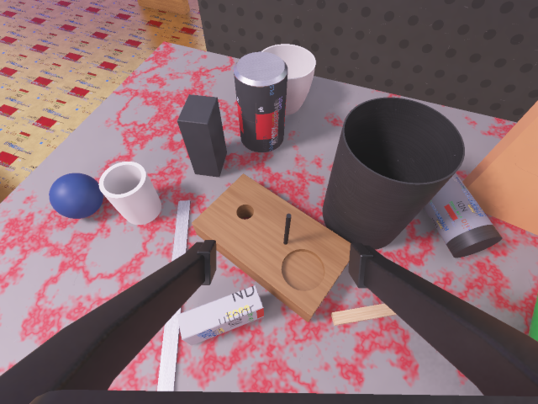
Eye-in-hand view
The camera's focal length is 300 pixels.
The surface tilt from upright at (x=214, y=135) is 0°.
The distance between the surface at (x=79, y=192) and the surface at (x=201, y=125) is 0.162m.
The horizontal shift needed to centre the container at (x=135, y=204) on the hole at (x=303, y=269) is 0.222m.
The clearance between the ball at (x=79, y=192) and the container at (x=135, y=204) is 0.018m.
